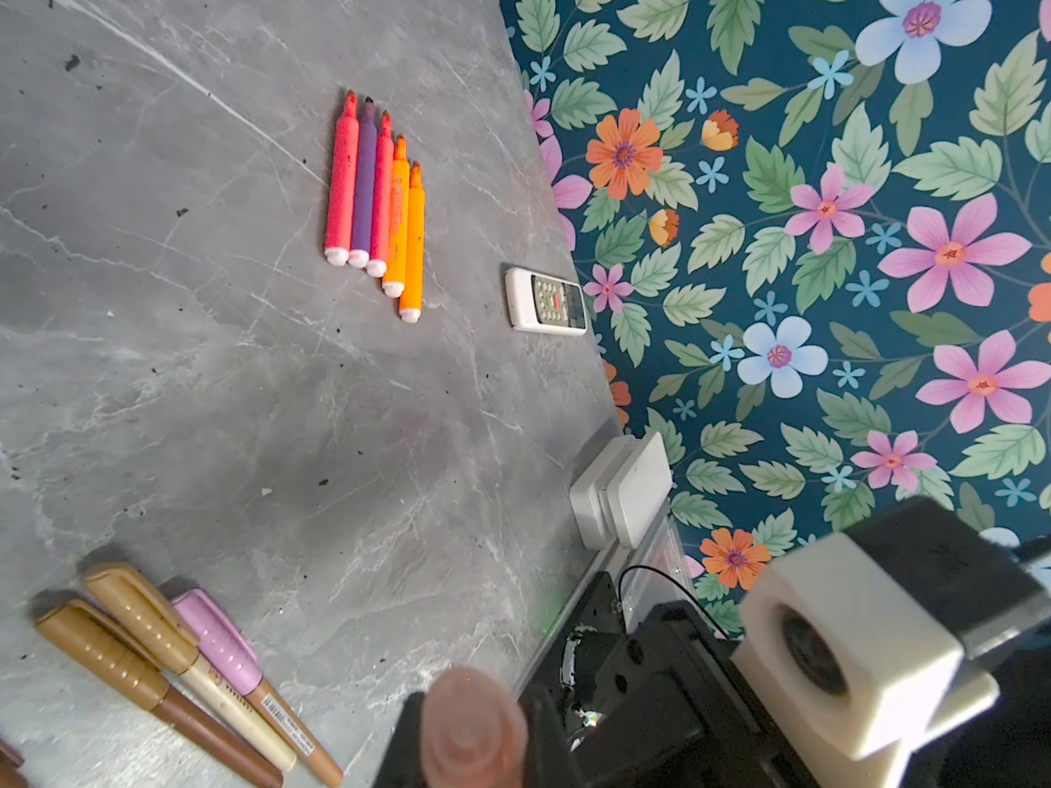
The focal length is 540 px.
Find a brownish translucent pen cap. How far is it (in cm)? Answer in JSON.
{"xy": [127, 595], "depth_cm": 22.8}
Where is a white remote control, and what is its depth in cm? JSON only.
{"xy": [546, 302], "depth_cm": 54.2}
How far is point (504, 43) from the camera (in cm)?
58.3
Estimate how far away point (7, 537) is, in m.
0.210
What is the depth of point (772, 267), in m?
0.591
